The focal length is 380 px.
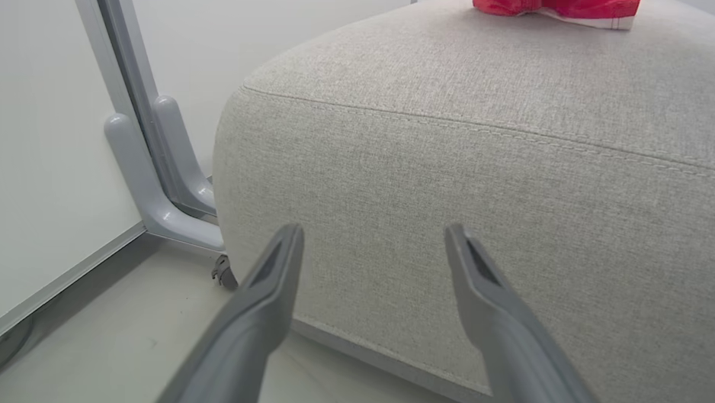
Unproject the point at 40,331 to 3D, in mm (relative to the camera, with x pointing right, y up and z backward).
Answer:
(-434, -178, -521)

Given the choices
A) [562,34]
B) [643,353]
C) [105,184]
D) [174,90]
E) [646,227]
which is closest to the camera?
[646,227]

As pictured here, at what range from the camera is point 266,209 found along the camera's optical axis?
1.042ft

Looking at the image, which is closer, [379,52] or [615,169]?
[615,169]

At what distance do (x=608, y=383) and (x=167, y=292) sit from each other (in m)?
0.568

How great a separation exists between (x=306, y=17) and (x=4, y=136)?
604mm

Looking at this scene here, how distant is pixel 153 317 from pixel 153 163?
0.766ft

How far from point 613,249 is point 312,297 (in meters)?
0.243

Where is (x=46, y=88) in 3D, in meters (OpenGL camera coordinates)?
(-0.355, 0.129, -0.441)

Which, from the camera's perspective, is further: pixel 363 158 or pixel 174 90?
pixel 174 90

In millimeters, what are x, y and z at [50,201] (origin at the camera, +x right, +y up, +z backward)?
(-373, -1, -471)

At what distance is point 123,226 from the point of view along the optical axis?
0.569 meters

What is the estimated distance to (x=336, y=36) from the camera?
0.368m

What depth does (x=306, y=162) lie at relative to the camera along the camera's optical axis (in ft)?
0.917

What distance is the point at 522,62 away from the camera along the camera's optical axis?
0.255 m

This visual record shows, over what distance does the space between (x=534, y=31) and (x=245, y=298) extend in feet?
1.059

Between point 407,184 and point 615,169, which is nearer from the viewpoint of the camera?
point 615,169

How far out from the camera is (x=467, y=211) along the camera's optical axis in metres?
0.230

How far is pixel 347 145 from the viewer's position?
0.262 metres

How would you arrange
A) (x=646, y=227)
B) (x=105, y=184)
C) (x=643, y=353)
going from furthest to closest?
(x=105, y=184) → (x=643, y=353) → (x=646, y=227)

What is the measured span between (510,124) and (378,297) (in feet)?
0.544

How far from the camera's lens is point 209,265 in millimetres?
619

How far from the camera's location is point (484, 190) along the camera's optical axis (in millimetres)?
223
